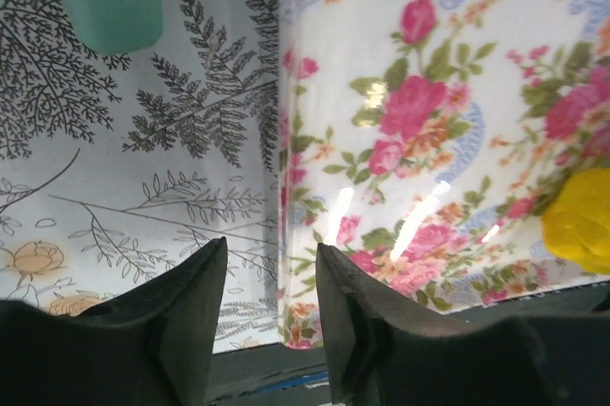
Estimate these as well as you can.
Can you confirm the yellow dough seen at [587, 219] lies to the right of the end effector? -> Yes.
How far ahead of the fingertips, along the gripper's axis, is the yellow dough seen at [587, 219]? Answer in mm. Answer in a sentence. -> In the pointing direction, the distance still to close between the jaws and the yellow dough seen at [587, 219] is 24 mm.
